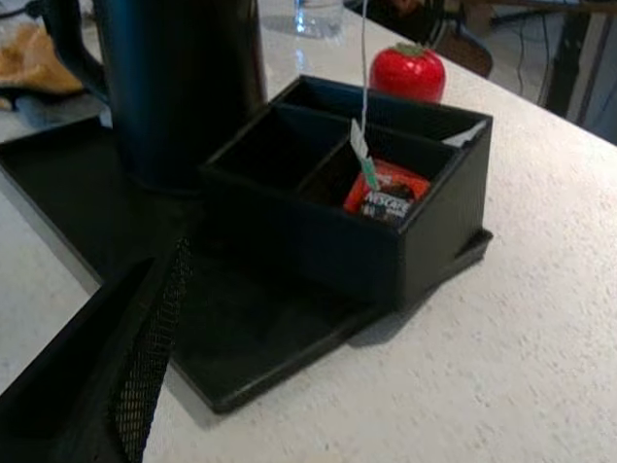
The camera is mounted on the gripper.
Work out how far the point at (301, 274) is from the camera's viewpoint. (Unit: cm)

Approximately 42.2 centimetres.

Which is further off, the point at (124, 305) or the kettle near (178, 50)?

The kettle near (178, 50).

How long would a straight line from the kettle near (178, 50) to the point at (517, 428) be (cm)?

About 34.1 centimetres, straight-line.

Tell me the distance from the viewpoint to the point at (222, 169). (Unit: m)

The depth is 0.433 metres.

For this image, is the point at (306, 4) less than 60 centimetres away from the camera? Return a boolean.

False

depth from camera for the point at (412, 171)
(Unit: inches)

16.5 inches, roughly.

